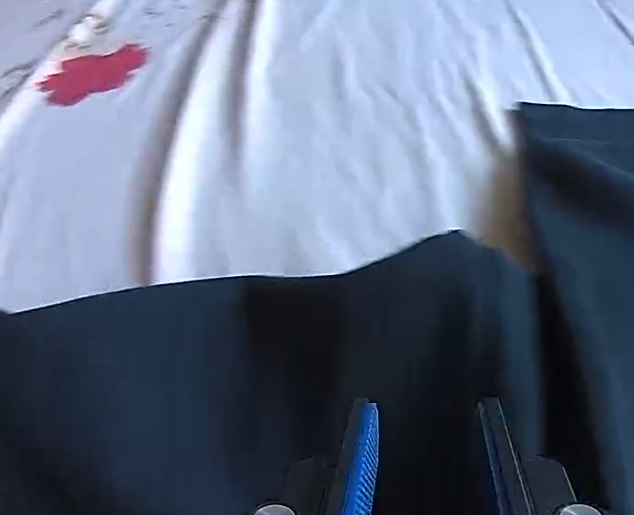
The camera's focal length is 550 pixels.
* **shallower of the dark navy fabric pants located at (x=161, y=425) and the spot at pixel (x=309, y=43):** The dark navy fabric pants located at (x=161, y=425)
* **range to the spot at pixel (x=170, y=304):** 23.0 cm
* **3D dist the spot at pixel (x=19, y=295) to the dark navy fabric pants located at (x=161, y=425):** 13.9 cm
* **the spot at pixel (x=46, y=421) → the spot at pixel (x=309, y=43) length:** 29.5 cm
